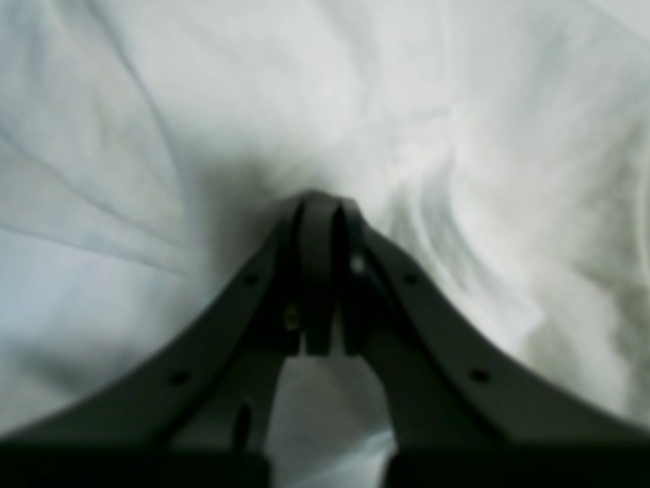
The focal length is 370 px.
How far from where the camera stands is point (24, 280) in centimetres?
15.6

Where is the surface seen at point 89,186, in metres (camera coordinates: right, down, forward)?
(-0.090, -0.022, 0.144)

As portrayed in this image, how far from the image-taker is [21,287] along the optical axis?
0.157 metres

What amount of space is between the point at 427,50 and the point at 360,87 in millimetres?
26

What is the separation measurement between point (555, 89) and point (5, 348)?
0.240 m

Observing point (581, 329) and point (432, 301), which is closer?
point (432, 301)

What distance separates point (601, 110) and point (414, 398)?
12.0cm

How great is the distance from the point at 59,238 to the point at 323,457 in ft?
0.465

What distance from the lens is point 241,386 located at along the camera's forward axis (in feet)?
0.220

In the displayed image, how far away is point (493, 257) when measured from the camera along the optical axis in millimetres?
134

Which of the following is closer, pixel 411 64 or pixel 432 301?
pixel 432 301

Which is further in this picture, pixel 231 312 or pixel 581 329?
pixel 581 329

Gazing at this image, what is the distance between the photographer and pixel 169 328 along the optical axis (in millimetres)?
154

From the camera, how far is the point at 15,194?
0.486 feet

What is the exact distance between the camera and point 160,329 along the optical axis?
15.5 cm

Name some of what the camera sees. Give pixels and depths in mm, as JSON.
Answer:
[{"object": "cloth", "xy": [508, 169], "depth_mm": 133}]

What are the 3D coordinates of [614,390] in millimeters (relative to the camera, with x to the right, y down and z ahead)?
(111, 56, 138)

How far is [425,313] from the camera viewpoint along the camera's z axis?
0.072 meters
